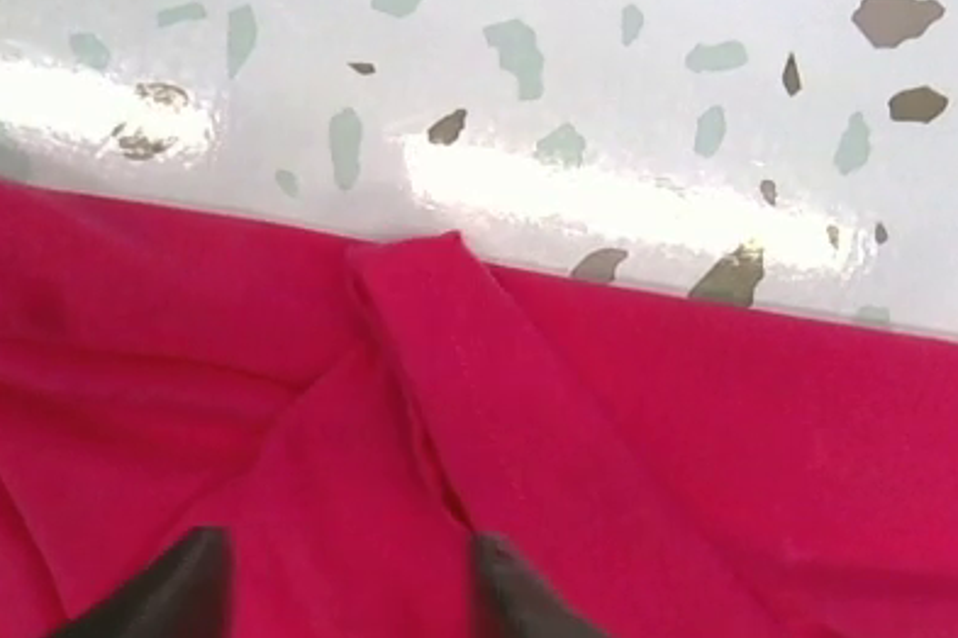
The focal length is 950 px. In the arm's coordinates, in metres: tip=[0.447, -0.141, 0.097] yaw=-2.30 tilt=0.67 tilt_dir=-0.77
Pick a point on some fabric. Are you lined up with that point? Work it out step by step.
Fabric: pixel (861, 532)
Spot straight below the gripper: (349, 443)
Gap right in the picture: about 0.126 m
Gap up in the picture: about -0.024 m
Picture right, in the arm's axes = (cos(yaw), sin(yaw)) = (cos(-2.30), sin(-2.30)) = (-0.666, -0.746)
Picture up, in the arm's axes = (-sin(yaw), cos(yaw)) = (0.746, -0.666)
Move = gap right * picture right + gap up * picture up = 0.126 * (-0.666, -0.746) + (-0.024) * (0.746, -0.666) = (-0.102, -0.078) m
New position = tip + move = (0.447, -0.141) + (-0.102, -0.078) = (0.345, -0.219) m
Distance to move = sqrt((-0.102)^2 + (-0.078)^2) = 0.128 m
Lined up (within 0.02 m)? 0.128 >= 0.02, so no
